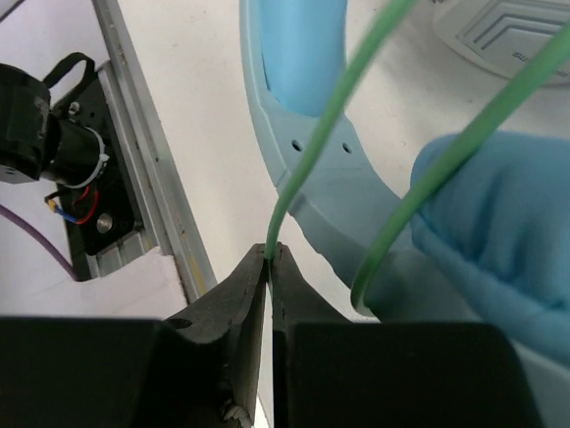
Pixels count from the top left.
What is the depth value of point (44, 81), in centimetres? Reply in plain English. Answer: Roughly 35.1 centimetres from the viewpoint.
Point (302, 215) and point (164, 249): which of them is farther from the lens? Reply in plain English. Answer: Farther: point (164, 249)
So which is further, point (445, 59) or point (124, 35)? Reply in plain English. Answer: That's point (124, 35).
